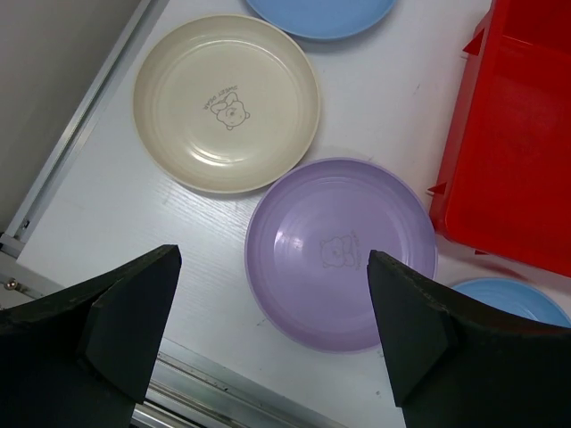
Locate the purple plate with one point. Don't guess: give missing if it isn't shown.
[341, 251]
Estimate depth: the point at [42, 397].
7.0 cm
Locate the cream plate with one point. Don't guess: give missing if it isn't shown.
[227, 102]
